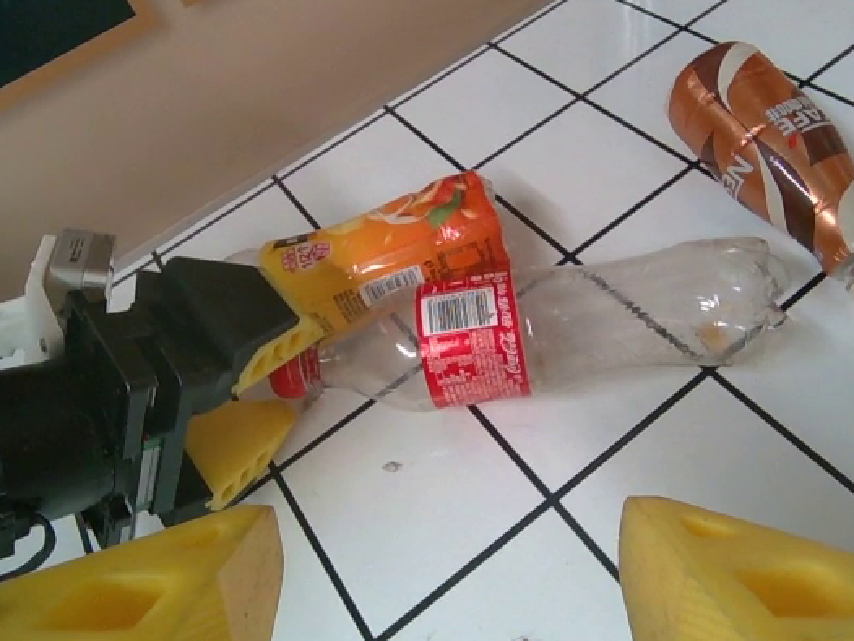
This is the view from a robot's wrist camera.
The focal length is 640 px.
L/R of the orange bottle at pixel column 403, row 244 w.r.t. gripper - Left.
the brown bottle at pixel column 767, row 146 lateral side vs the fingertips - Right.
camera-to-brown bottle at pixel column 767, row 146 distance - 12.6 inches.
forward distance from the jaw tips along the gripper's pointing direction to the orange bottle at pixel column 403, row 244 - 9.2 inches.
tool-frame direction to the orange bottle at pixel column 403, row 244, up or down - Down.
